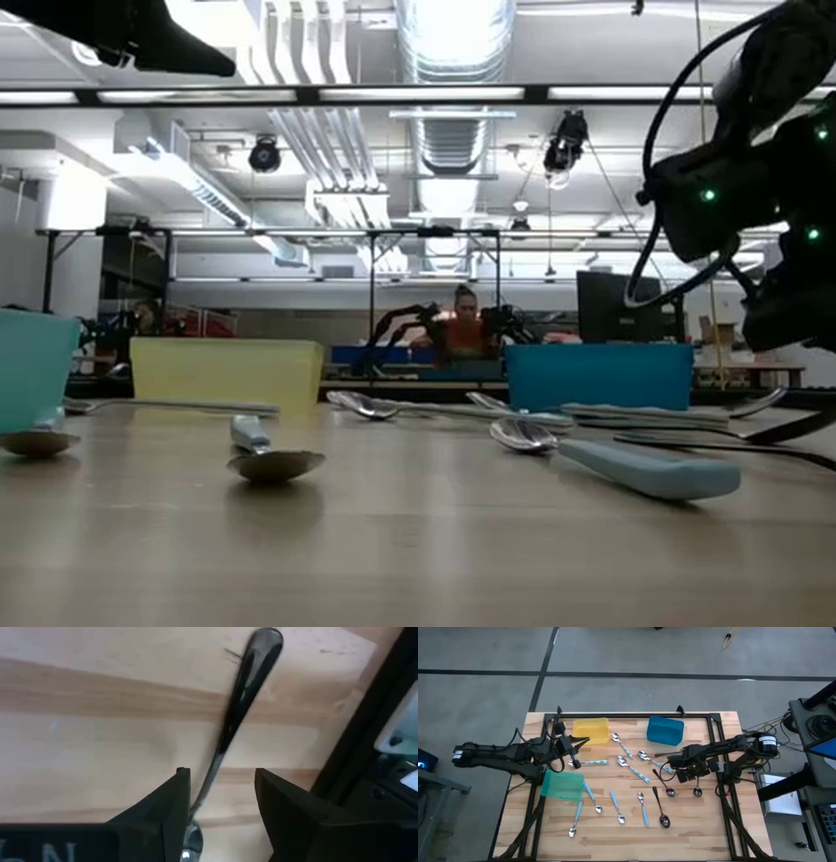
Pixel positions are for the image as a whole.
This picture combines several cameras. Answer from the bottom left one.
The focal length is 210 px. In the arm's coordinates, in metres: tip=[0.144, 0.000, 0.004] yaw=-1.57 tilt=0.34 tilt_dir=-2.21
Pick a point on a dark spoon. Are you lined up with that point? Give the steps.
Dark spoon: pixel (236, 712)
Spot straight below the gripper: (218, 761)
Error right in the picture ≈ 0.008 m
Error up in the picture ≈ 0.030 m
Picture right, in the arm's axes = (cos(yaw), sin(yaw)) = (cos(-1.57), sin(-1.57)) = (0.001, -1.000)
Picture up, in the arm's axes = (-sin(yaw), cos(yaw)) = (1.000, 0.001)
Move = error right × picture right + error up × picture up = 0.008 × (0.001, -1.000) + 0.030 × (1.000, 0.001) = (0.030, -0.008) m
Goal = tip + move = (0.144, 0.000) + (0.030, -0.008) = (0.174, -0.008) m
Length of the move = √(0.030² + (-0.008)²) = 0.031 m
Lined up (within 0.02 m)? 0.031 ≥ 0.02, so no
